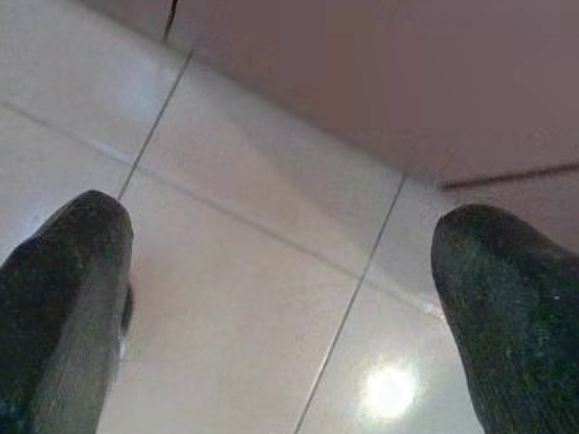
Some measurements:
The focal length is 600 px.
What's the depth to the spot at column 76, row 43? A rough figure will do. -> 64 cm.
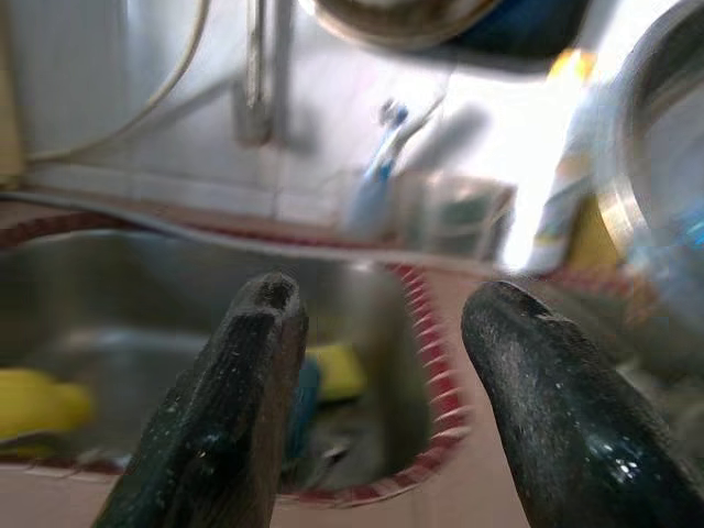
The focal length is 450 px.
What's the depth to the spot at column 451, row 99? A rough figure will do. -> 53 cm.
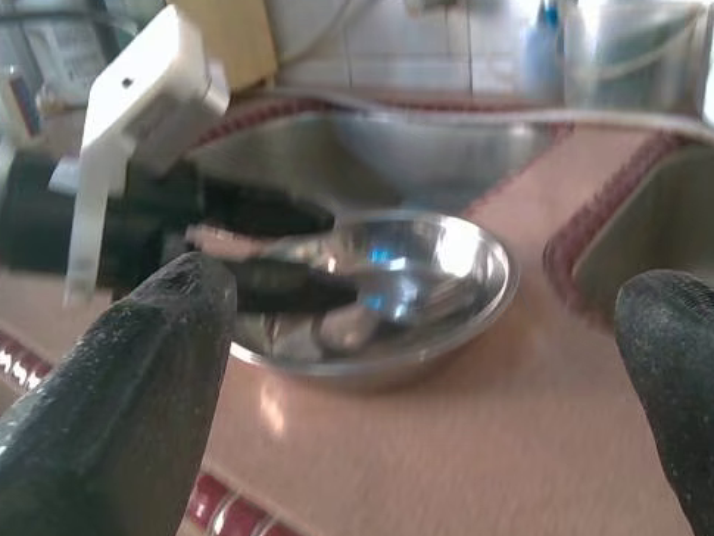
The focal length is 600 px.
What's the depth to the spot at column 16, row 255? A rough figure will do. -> 22 cm.
